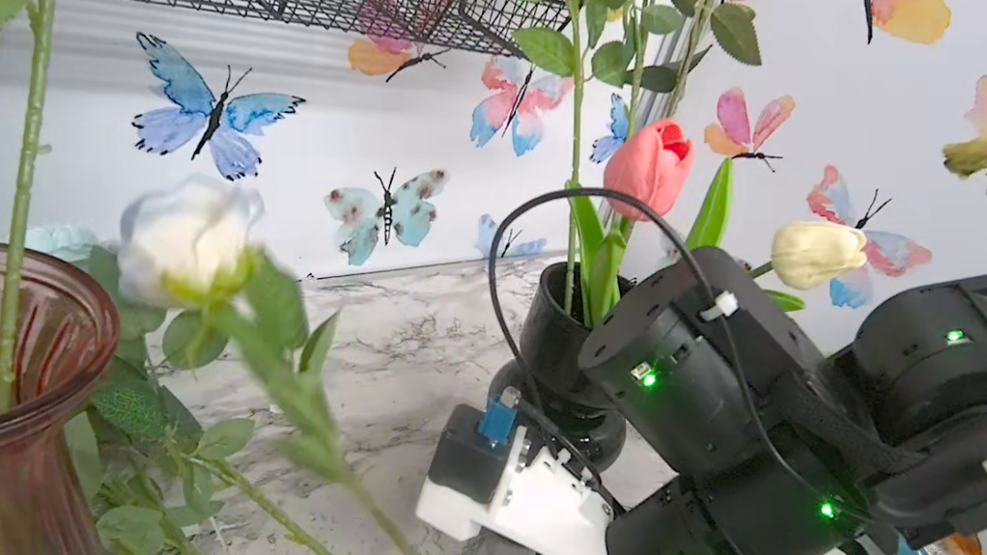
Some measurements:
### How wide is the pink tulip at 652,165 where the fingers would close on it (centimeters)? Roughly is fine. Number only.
3

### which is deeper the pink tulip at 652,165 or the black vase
black vase

